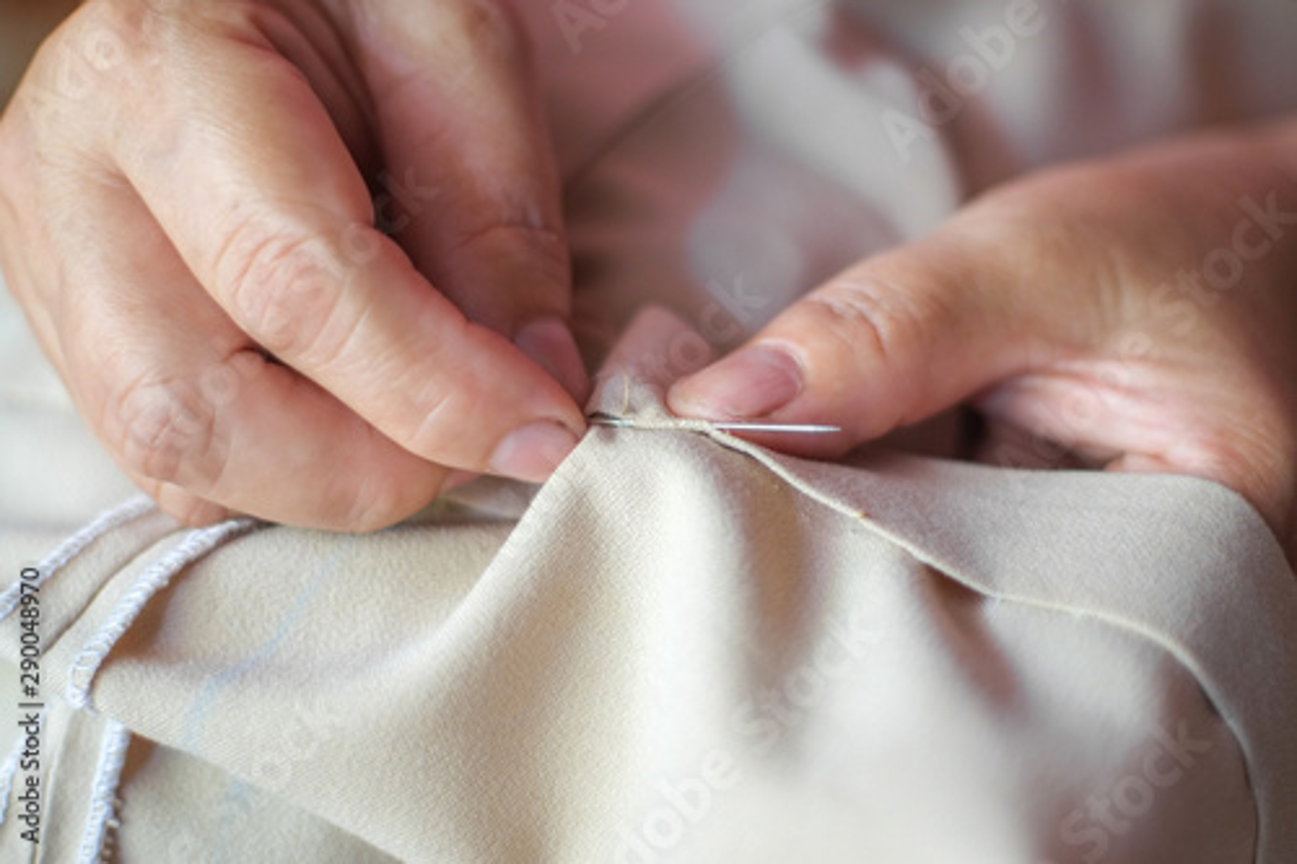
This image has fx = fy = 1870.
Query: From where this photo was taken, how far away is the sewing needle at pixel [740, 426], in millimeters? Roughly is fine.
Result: Roughly 245mm
